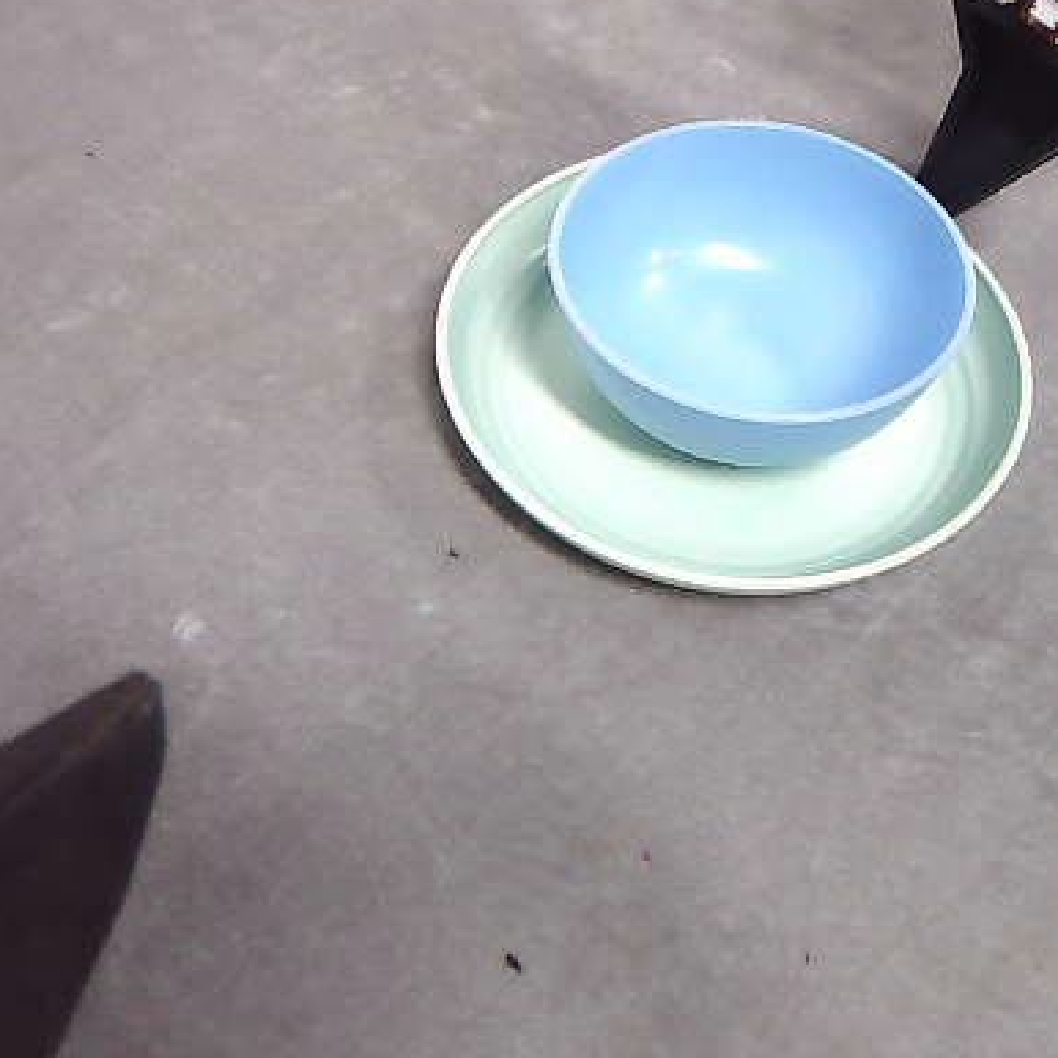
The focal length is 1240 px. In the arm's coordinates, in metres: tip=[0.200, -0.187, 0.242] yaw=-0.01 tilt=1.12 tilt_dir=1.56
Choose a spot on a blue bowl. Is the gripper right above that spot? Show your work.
Blue bowl: pixel (763, 289)
Spot straight below the gripper: below the image
Offset right in the image: about 0.051 m
Offset up in the image: about 0.284 m
Image right, in the arm's axes = (cos(yaw), sin(yaw)) = (cos(-0.01), sin(-0.01)) = (1.000, -0.010)
Image up, in the arm's axes = (-sin(yaw), cos(yaw)) = (0.010, 1.000)
Move = offset right * image right + offset up * image up = 0.051 * (1.000, -0.010) + 0.284 * (0.010, 1.000) = (0.054, 0.283) m
Goal = tip + move = (0.200, -0.187) + (0.054, 0.283) = (0.254, 0.096) m
Distance to move = sqrt(0.054^2 + 0.283^2) = 0.288 m
Lined up (within 0.02 m)? 0.288 >= 0.02, so no
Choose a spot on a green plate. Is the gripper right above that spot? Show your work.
Green plate: pixel (683, 522)
Spot straight below the gripper: below the image
Offset right in the image: about 0.019 m
Offset up in the image: about 0.181 m
Image right, in the arm's axes = (cos(yaw), sin(yaw)) = (cos(-0.01), sin(-0.01)) = (1.000, -0.010)
Image up, in the arm's axes = (-sin(yaw), cos(yaw)) = (0.010, 1.000)
Move = offset right * image right + offset up * image up = 0.019 * (1.000, -0.010) + 0.181 * (0.010, 1.000) = (0.021, 0.181) m
Goal = tip + move = (0.200, -0.187) + (0.021, 0.181) = (0.221, -0.006) m
Distance to move = sqrt(0.021^2 + 0.181^2) = 0.182 m
Lined up (within 0.02 m)? 0.182 >= 0.02, so no
